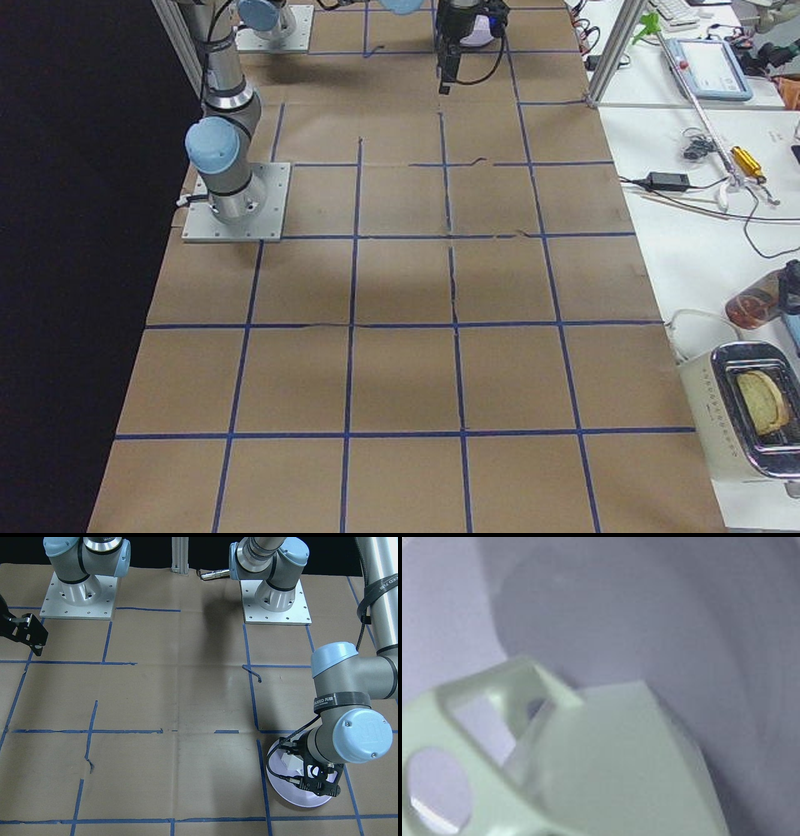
Query: If I'm looking through this camera, how far away is the surface at (x=538, y=814)? Give it in cm. Use a full sentence.
Result: Relative to the camera, the surface at (x=538, y=814) sits at a depth of 14.2 cm.
Query: Quick one: depth of the surface at (x=714, y=723)? Give it in cm. Tell me briefly.
Result: The depth of the surface at (x=714, y=723) is 24.1 cm.
Query: The cup near (x=562, y=811) and the surface at (x=457, y=672): which of them is farther from the lens? Use a full sentence.
Result: Between the cup near (x=562, y=811) and the surface at (x=457, y=672), the more distant from the lens is the surface at (x=457, y=672).
